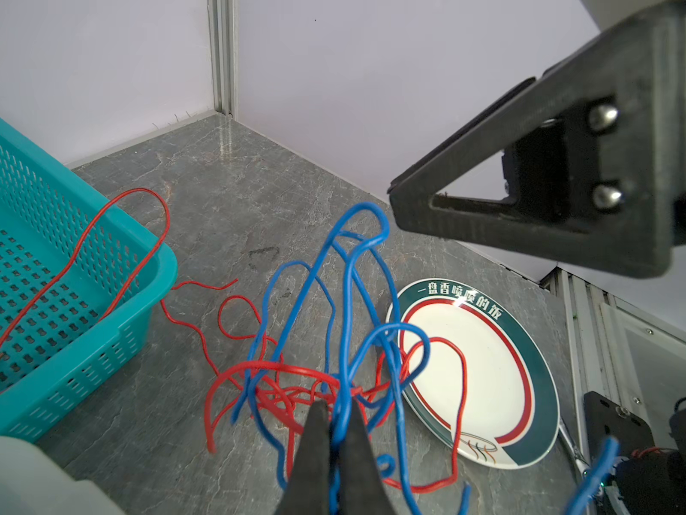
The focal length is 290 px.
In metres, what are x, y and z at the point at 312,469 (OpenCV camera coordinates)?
(-0.007, 0.045, 0.066)

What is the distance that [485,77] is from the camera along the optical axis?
0.41m

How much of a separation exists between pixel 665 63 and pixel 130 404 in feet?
1.12

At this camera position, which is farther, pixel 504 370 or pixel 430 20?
pixel 430 20

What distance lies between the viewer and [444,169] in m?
0.10

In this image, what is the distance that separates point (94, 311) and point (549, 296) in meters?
0.60

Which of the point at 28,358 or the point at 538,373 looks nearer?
the point at 28,358

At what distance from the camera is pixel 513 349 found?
14.59 inches

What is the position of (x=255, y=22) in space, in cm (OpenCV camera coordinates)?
(-16.0, -39.7, 50.9)

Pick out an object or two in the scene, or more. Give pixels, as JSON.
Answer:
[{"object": "blue cable", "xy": [349, 277]}]

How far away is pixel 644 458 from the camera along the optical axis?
0.29 meters

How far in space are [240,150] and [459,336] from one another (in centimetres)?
45.1

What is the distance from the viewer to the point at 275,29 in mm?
500

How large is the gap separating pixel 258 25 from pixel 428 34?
30.6 centimetres

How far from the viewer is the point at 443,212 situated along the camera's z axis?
4.00 inches

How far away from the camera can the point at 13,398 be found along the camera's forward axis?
0.14 meters

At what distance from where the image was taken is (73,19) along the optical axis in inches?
13.79

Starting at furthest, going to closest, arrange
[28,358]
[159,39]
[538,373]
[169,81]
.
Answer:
[169,81], [159,39], [538,373], [28,358]
